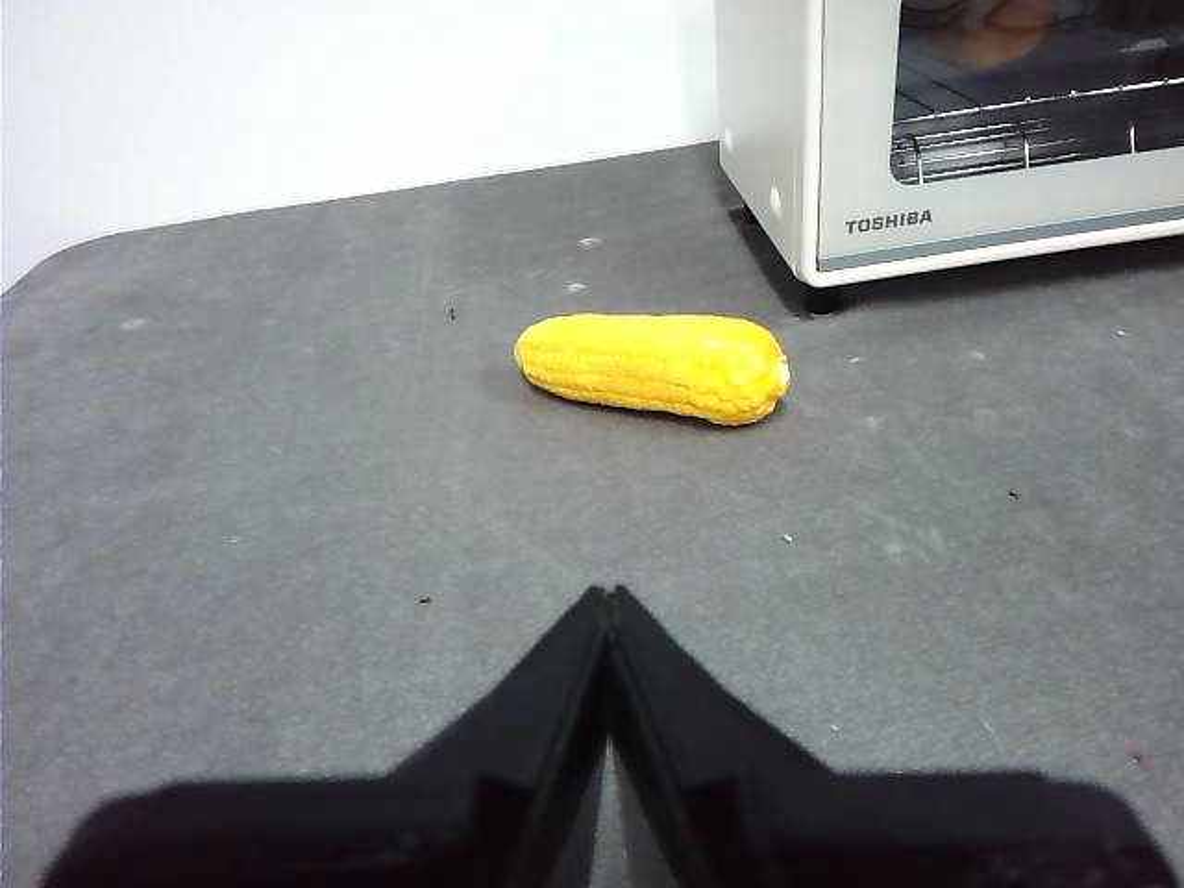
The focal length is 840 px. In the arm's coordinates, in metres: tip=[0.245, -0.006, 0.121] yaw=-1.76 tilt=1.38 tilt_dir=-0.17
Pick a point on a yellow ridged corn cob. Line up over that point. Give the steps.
Yellow ridged corn cob: pixel (713, 369)
Going straight down, the gripper lands: below the picture
Error right in the picture: about 0.034 m
Error up in the picture: about 0.219 m
Picture right, in the arm's axes = (cos(yaw), sin(yaw)) = (cos(-1.76), sin(-1.76)) = (-0.188, -0.982)
Picture up, in the arm's axes = (-sin(yaw), cos(yaw)) = (0.982, -0.188)
Move = error right * picture right + error up * picture up = 0.034 * (-0.188, -0.982) + 0.219 * (0.982, -0.188) = (0.209, -0.075) m
New position = tip + move = (0.245, -0.006) + (0.209, -0.075) = (0.454, -0.081) m
Length of the move = sqrt(0.209^2 + (-0.075)^2) = 0.222 m
Lined up before moving (within 0.02 m)? 0.222 >= 0.02, so no
